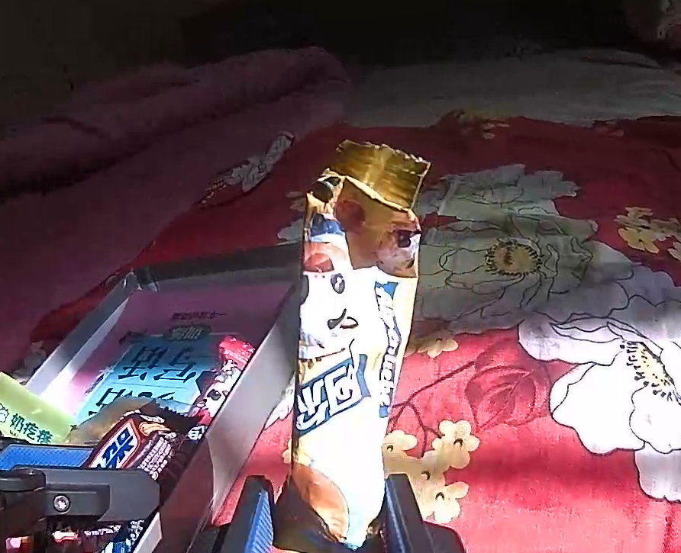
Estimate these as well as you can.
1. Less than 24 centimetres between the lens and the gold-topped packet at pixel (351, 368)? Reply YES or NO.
YES
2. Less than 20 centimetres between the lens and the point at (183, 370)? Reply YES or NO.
NO
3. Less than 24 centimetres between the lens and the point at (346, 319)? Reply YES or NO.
YES
